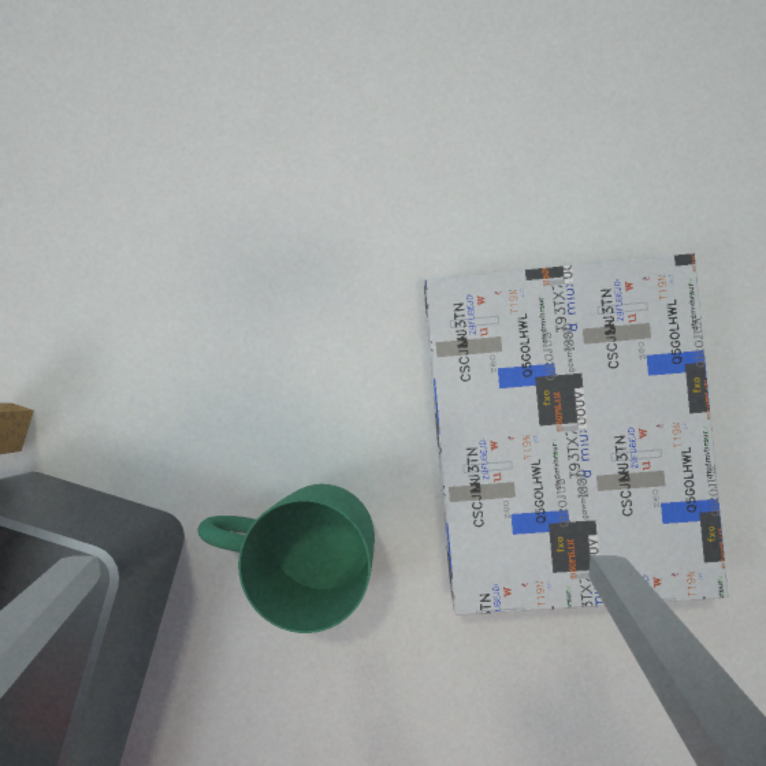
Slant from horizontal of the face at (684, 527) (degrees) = 0
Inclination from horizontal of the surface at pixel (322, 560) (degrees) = 0
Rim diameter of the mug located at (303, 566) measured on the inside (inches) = 2.8
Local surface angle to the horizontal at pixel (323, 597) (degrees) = 87
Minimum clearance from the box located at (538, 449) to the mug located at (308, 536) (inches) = 1.7
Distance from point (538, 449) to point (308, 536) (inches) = 6.2
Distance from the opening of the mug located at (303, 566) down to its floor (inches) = 2.3
